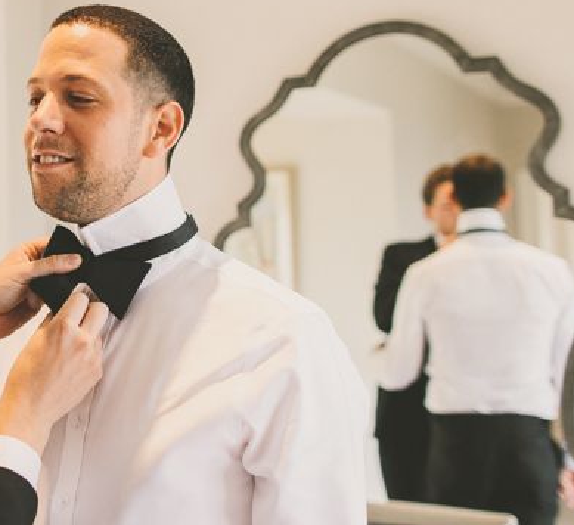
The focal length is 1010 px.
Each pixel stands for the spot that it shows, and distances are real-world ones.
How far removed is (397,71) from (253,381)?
135 cm

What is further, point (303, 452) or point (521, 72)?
point (521, 72)

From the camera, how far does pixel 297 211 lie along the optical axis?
265 cm

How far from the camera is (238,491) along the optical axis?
1.40 meters

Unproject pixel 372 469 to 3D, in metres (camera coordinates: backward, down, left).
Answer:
(-2.57, 0.51, -0.21)

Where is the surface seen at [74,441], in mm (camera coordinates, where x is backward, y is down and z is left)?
(-1431, 255, 303)

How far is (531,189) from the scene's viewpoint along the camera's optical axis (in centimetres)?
240

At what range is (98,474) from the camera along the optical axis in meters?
1.40

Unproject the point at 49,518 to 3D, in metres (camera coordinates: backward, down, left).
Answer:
(-1.42, 0.36, 0.33)

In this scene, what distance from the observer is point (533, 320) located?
2388mm

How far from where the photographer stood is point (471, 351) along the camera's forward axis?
2.45 metres

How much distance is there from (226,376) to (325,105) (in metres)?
1.34

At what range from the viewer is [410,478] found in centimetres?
252

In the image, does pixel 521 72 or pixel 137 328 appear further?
pixel 521 72

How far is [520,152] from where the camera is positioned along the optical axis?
2404mm

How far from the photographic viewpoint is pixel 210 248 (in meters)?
1.63

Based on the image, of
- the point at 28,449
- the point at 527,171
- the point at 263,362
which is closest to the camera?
the point at 28,449

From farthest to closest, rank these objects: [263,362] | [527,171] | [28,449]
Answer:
[527,171] > [263,362] > [28,449]

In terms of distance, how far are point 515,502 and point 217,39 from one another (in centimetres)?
141

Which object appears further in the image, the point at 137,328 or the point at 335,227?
the point at 335,227

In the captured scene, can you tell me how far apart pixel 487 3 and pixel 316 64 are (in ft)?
1.47

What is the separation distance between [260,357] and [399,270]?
1.17 meters

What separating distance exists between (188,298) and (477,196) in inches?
44.5
